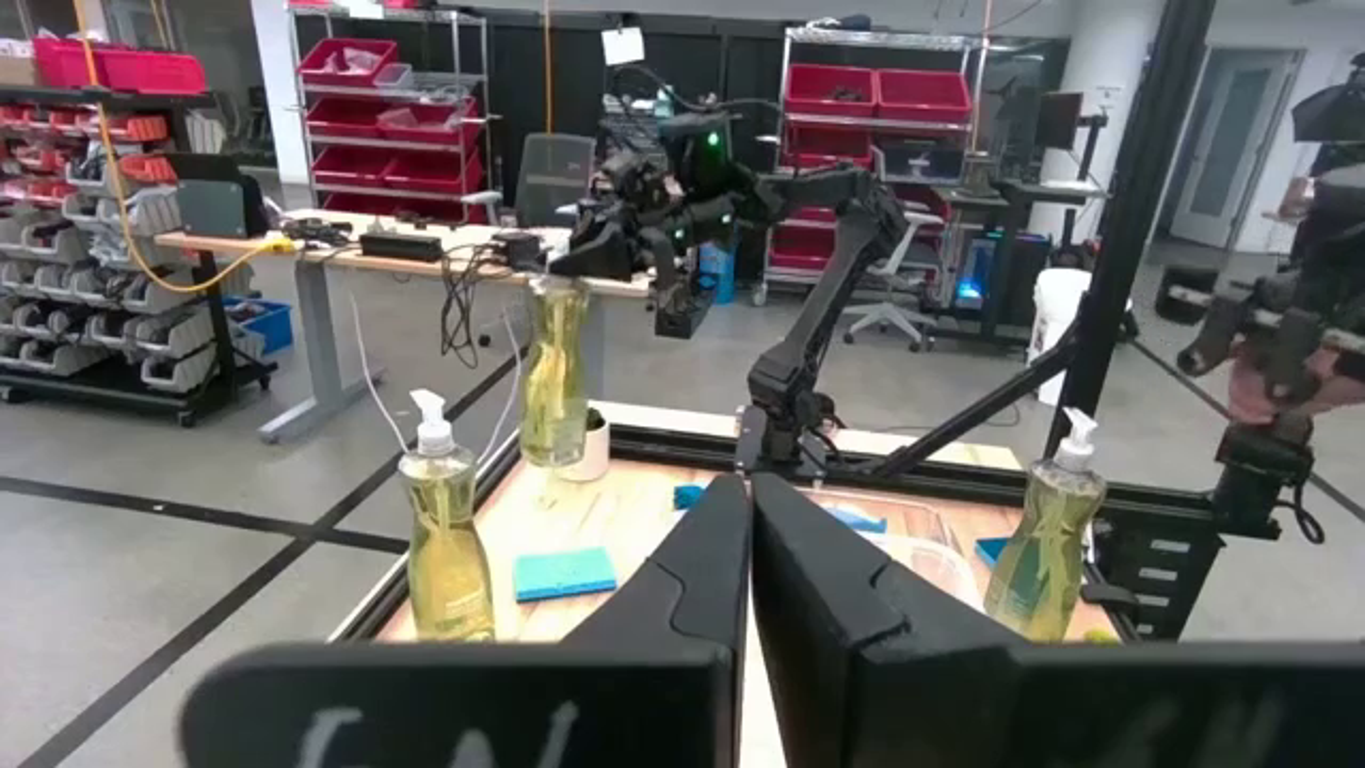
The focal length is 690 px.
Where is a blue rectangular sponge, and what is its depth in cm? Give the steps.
Location: (561, 574)
Opposite edges: (514, 579), (614, 568)
Size in pixels = √((614 − 514)² + (579 − 568)²) = 101 px
Real size ≈ 10.4 cm
Depth = focal length × real size / size in pixels = 690 × 10.4 / 101 = 71.0 cm
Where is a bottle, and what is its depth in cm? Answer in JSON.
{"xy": [1035, 579], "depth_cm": 62.8}
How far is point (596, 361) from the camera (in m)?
2.722
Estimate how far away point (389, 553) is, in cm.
207.4
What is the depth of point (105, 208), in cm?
240.2
